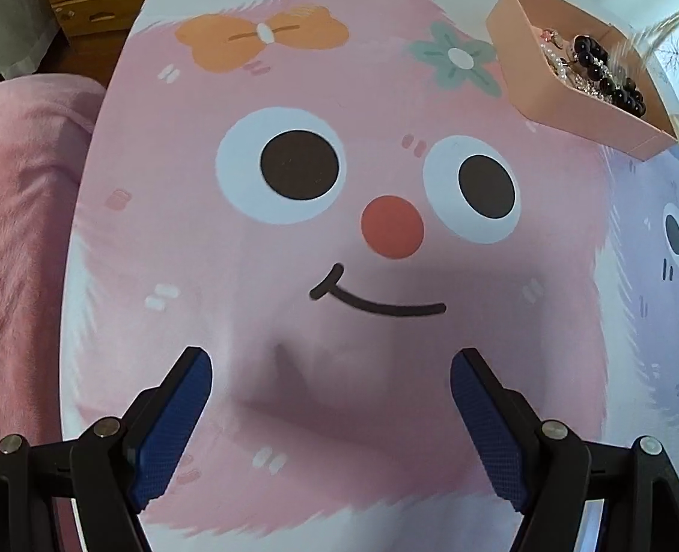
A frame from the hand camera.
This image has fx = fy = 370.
**Question:** Can you tell how much farther the camera is from pixel (520,287) than from pixel (310,365)? I need it in centimeters.
**Answer:** 2.9 centimeters

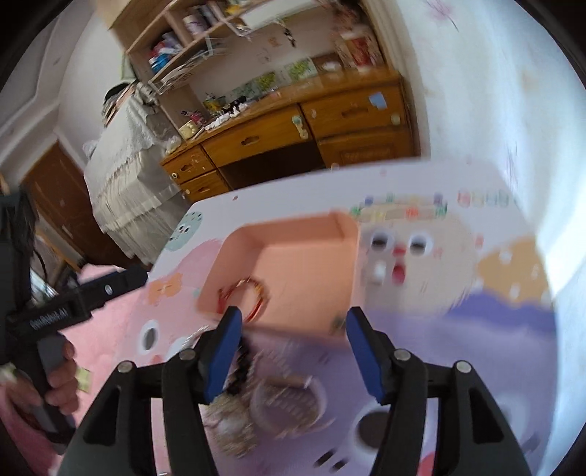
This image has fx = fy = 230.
**Question:** Can you tell how much farther the camera is from pixel (118,173) than from pixel (174,265)? I need it in centimeters.
**Answer:** 70.6 centimeters

